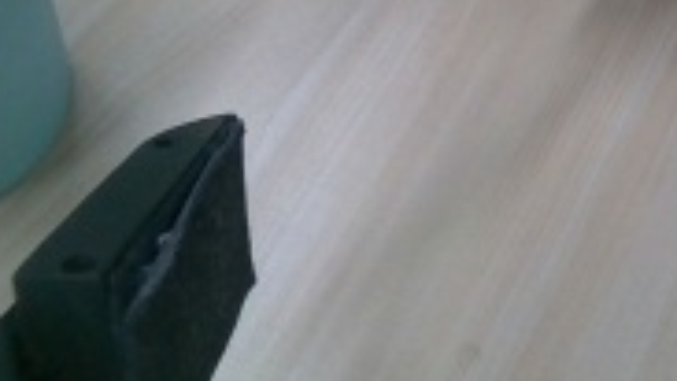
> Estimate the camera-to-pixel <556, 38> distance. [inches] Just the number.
9.9
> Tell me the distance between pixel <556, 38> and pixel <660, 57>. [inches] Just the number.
1.4
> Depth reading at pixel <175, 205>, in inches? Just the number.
3.3
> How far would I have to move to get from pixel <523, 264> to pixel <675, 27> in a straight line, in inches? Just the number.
4.0
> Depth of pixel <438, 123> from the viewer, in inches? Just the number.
9.3
